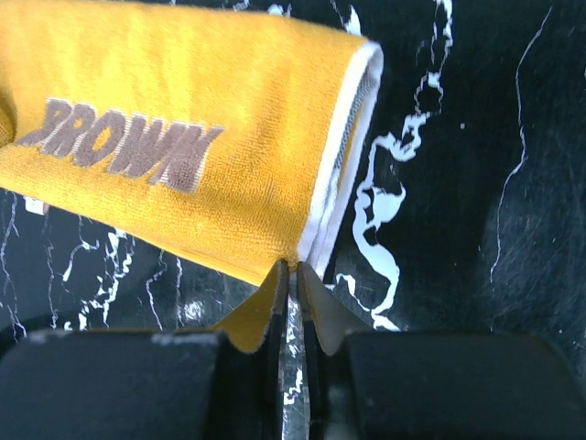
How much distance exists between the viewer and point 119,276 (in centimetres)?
24.4

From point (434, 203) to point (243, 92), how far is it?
4.10 inches

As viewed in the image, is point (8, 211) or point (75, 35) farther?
point (8, 211)

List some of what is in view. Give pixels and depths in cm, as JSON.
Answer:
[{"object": "towel", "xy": [183, 137], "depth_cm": 18.1}]

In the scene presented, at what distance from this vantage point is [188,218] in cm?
16.6

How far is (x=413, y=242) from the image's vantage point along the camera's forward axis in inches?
6.79

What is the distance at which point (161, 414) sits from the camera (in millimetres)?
35

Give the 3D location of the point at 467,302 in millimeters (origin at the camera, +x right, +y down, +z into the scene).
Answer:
(80, 37, 168)

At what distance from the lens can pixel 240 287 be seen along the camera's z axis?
0.692ft

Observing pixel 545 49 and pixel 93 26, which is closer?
pixel 545 49

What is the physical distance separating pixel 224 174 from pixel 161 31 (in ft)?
0.268

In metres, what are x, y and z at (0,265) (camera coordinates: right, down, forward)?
(-0.241, 0.034, 0.288)

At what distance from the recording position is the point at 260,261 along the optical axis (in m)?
0.157

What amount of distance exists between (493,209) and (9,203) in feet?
1.080

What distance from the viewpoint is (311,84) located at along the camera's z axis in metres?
0.153

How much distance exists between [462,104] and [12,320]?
1.191ft

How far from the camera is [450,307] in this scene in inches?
6.74

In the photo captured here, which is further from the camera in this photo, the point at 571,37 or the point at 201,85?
the point at 201,85
